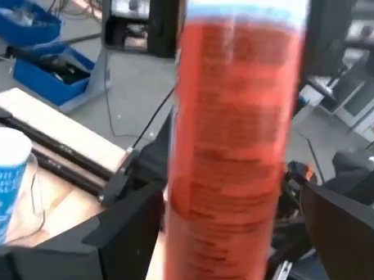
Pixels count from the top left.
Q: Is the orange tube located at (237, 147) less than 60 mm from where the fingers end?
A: yes
